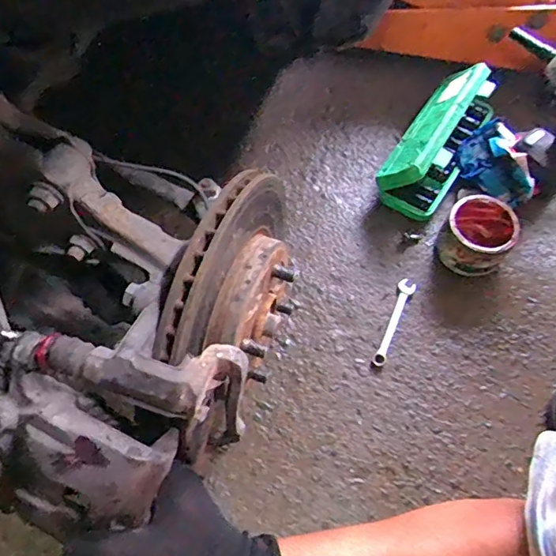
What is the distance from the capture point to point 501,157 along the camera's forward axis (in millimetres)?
829

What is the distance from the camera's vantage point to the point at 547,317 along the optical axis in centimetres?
78.5

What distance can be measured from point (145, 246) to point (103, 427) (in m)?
0.132

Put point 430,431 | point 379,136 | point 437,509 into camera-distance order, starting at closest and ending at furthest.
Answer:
point 437,509 → point 430,431 → point 379,136

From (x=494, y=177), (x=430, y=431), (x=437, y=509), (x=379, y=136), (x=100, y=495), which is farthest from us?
(x=379, y=136)

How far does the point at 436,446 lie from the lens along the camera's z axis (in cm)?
70.2

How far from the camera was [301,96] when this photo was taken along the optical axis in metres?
0.952

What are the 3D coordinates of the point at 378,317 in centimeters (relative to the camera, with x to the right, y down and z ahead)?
(15.3, 5.9, 78.4)

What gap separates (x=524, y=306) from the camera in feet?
2.599

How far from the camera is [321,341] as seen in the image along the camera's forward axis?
767mm

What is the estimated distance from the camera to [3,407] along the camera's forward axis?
336 mm

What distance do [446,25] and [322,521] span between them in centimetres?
87.3

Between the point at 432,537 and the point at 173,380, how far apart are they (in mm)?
224

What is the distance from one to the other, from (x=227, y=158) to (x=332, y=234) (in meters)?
0.214

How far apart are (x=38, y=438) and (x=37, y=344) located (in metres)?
0.059

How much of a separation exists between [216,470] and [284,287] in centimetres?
28.1

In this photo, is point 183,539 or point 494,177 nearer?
point 183,539

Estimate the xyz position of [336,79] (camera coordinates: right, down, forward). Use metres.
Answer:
(0.109, -0.372, 0.967)

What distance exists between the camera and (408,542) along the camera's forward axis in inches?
14.73

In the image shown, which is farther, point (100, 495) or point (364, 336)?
point (364, 336)

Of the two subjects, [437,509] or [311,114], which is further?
[311,114]

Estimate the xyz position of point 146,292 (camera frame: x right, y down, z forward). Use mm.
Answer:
(-92, 10, 360)

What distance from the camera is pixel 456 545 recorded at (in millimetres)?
367
